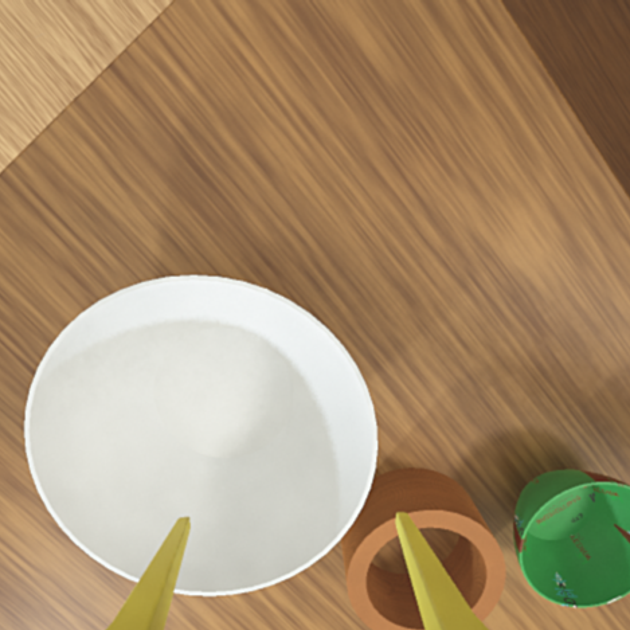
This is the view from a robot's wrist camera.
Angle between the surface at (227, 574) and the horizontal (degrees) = 76°
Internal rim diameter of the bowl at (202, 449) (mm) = 173 millimeters
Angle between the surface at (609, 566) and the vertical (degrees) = 21°
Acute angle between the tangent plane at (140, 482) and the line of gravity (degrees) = 35°
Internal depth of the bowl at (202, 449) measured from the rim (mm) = 72 millimeters
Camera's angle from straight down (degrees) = 13°
